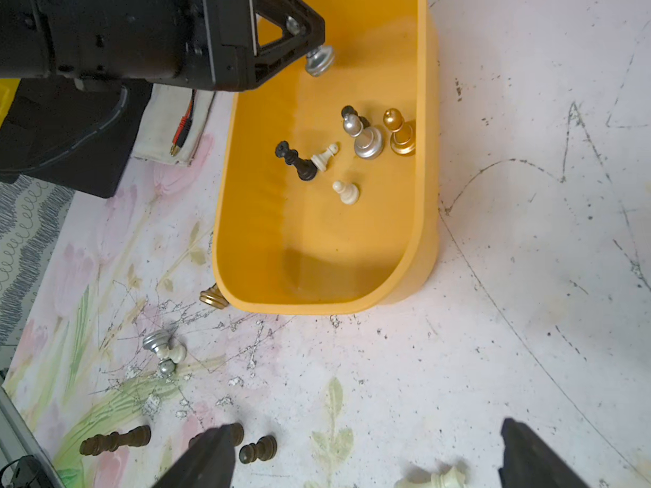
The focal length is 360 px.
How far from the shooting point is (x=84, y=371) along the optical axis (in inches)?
18.16

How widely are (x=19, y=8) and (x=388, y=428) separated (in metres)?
0.266

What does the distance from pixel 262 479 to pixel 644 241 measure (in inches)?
11.62

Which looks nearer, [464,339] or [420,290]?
[464,339]

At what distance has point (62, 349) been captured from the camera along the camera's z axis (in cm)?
50.4

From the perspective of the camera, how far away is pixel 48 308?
0.555 metres

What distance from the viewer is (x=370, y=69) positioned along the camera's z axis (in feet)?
1.000

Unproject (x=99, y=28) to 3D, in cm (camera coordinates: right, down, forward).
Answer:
(-9.6, -8.6, 16.2)

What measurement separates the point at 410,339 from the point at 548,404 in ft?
0.283

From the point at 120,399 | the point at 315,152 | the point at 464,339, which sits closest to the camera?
the point at 464,339

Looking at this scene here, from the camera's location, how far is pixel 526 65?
0.759 feet

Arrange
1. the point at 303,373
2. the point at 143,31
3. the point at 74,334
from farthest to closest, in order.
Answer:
1. the point at 74,334
2. the point at 303,373
3. the point at 143,31

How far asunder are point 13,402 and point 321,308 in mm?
576

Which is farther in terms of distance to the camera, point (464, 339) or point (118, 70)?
point (464, 339)

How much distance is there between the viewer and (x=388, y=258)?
0.256 metres

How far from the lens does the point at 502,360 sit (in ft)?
0.661

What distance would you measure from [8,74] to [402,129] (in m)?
0.207

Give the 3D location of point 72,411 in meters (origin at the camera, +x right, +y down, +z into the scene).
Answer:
(-0.295, 0.185, 0.454)

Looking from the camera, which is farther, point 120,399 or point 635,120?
point 120,399

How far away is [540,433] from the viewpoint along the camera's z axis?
183 mm

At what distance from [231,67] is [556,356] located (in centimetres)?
22.3

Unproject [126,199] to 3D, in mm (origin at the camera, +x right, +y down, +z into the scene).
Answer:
(-262, -56, 504)

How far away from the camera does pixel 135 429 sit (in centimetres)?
36.2
